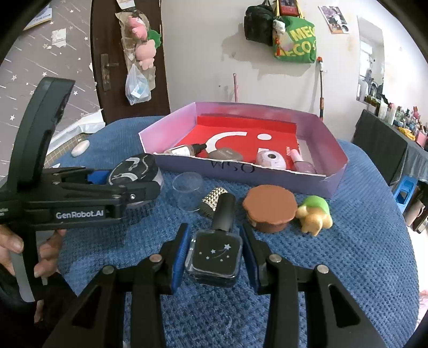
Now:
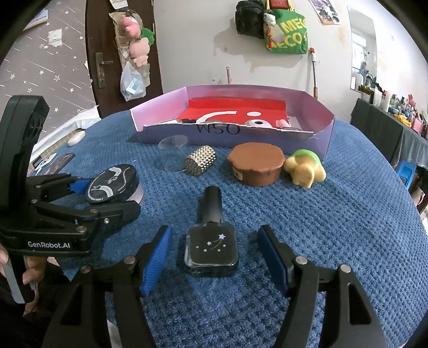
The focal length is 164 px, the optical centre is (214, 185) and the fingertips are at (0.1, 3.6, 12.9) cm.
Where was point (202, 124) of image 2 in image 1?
[215, 156]
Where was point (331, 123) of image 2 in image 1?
[343, 167]
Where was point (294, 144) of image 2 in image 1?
[306, 185]
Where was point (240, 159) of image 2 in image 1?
[255, 210]
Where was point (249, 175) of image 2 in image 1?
[263, 225]
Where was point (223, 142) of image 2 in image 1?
[236, 177]
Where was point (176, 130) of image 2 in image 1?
[189, 164]
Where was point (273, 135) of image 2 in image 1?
[287, 176]
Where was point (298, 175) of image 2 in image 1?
[308, 226]
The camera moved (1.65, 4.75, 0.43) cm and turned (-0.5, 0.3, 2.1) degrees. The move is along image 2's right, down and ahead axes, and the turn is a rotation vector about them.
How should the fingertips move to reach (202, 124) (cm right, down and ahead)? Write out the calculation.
Same point in image 1: (215, 156)
Lens distortion: too large to triangulate
Depth by eye ≈ 20.7 cm
Right of the camera ≈ -1.6 cm
Down from the camera ≈ -8.2 cm
Offset = (right, down, depth) − fingertips = (-1.6, -8.2, 20.7) − (0.1, 3.6, 12.9) = (-1.7, -11.8, 7.8) cm
Between the fingers? no
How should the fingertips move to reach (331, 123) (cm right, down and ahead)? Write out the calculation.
Same point in image 1: (343, 167)
Lens distortion: too large to triangulate
Depth by eye ≈ 15.7 cm
Right of the camera ≈ 14.6 cm
Down from the camera ≈ -7.8 cm
Offset = (right, down, depth) − fingertips = (14.6, -7.8, 15.7) − (0.1, 3.6, 12.9) = (14.5, -11.4, 2.8) cm
Between the fingers? no
